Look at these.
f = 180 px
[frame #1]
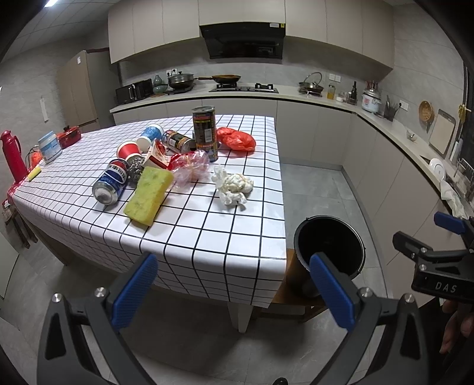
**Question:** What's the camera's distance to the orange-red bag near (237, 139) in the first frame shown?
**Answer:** 42.7 cm

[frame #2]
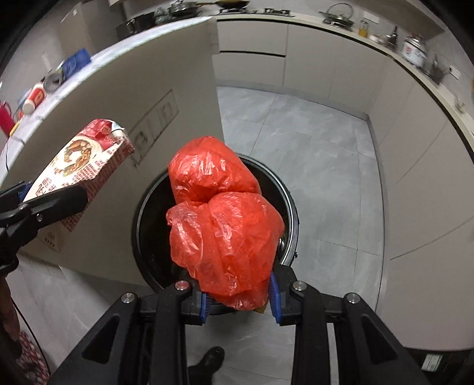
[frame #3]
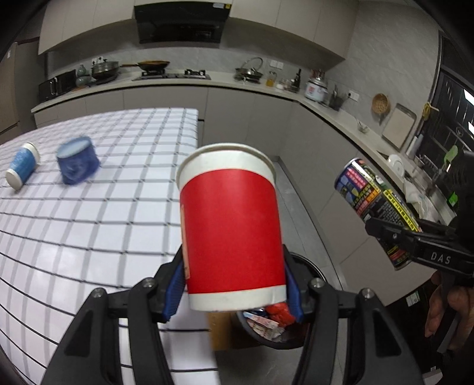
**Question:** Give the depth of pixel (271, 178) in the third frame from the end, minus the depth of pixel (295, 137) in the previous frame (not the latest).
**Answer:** -84.4 cm

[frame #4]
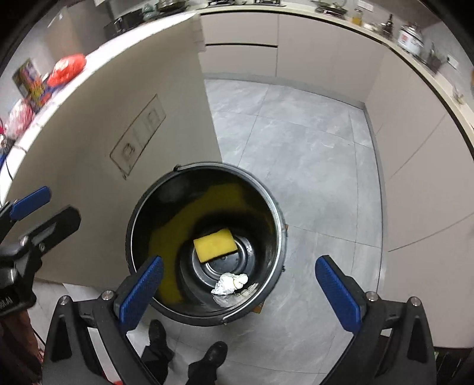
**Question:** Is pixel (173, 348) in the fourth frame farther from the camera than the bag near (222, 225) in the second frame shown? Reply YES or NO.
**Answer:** YES

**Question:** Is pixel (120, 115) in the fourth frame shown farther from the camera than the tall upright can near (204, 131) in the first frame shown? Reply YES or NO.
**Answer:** NO

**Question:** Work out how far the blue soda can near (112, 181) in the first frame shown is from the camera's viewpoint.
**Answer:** 30.1 cm

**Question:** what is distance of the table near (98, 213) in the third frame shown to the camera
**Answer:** 18.5 cm

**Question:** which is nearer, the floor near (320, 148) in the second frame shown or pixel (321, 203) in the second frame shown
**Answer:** pixel (321, 203) in the second frame shown

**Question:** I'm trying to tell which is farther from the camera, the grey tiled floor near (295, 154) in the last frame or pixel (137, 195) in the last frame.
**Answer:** the grey tiled floor near (295, 154) in the last frame

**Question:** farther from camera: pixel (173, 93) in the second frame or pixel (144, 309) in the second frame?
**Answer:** pixel (173, 93) in the second frame

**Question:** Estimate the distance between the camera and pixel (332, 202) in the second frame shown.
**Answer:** 97.3 cm

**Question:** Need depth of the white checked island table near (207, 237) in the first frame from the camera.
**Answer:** 26.4 cm

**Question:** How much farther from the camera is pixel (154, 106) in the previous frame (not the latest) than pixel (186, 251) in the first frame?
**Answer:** 110.9 cm

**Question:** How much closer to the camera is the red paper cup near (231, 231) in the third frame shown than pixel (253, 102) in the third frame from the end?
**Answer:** 136.4 cm

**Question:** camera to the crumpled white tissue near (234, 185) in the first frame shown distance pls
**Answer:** 30.4 cm

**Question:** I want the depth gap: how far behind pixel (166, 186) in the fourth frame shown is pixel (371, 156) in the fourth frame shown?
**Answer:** 77.2 cm

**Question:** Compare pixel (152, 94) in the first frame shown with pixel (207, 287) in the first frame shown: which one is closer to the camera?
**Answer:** pixel (207, 287) in the first frame shown

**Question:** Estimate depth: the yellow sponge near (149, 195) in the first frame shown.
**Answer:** 28.1 cm

